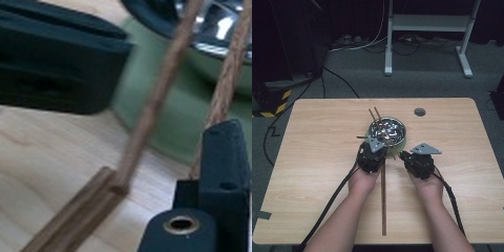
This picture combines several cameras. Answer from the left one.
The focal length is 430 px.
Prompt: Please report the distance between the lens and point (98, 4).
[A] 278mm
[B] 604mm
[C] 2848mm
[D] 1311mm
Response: A

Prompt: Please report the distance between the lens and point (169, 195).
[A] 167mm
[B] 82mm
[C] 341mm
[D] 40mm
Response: A

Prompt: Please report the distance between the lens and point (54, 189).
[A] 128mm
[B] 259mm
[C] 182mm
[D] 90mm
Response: C

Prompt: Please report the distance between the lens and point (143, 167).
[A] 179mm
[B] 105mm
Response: A

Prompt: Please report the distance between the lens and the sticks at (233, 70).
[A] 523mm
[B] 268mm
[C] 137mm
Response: C

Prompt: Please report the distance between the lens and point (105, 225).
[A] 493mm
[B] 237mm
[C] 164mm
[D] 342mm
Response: C

